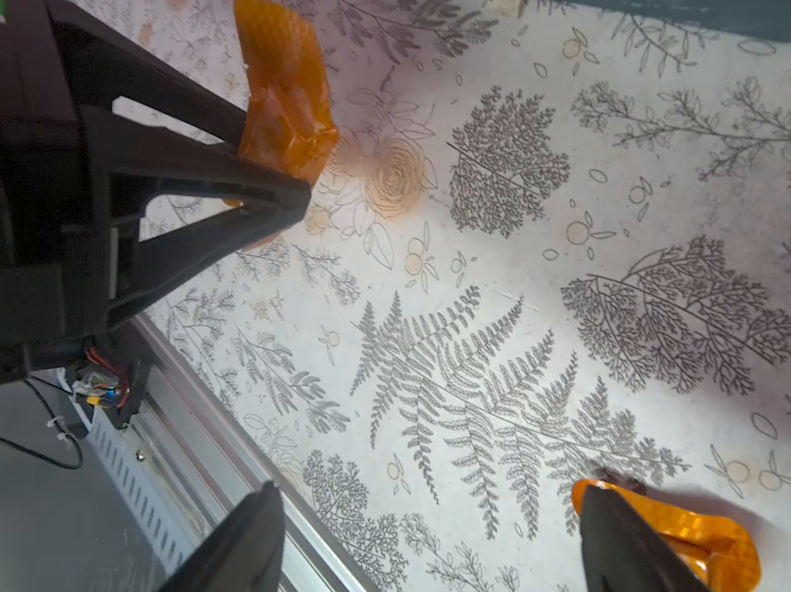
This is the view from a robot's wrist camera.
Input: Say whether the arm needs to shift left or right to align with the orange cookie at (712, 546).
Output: Right.
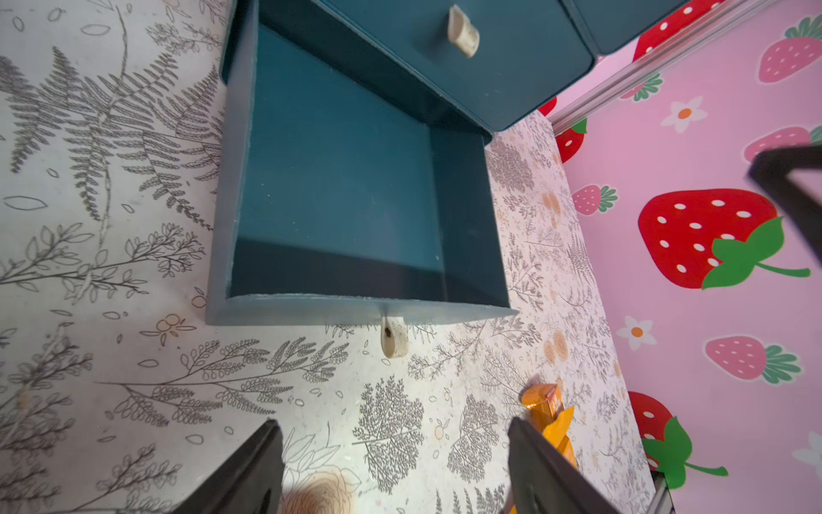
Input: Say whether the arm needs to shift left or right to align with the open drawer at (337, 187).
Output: Left.
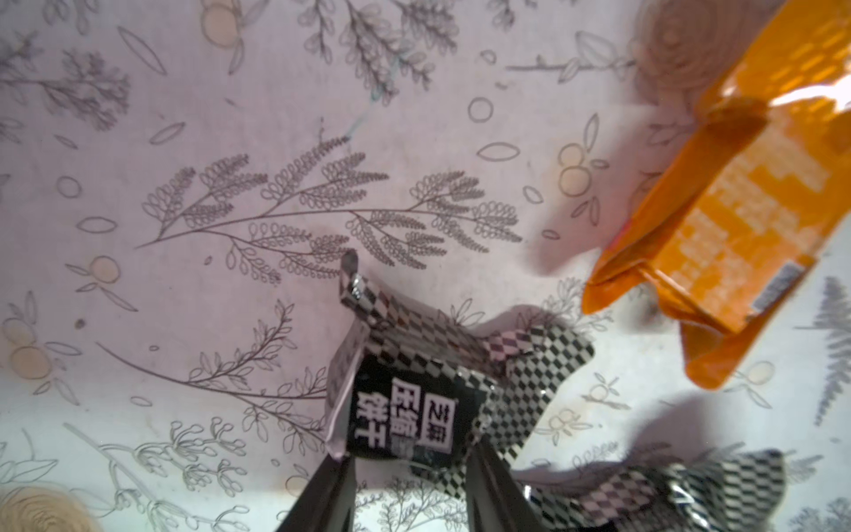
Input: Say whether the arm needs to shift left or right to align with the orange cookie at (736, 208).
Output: Right.
